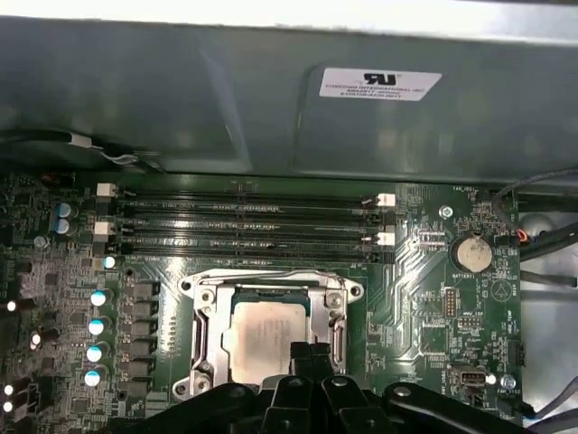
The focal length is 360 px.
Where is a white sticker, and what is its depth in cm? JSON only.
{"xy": [341, 83], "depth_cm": 9.7}
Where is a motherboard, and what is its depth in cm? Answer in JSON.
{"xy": [412, 264], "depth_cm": 20.3}
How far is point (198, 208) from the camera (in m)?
0.201
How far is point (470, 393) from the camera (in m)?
0.196
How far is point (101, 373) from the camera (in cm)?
18.8
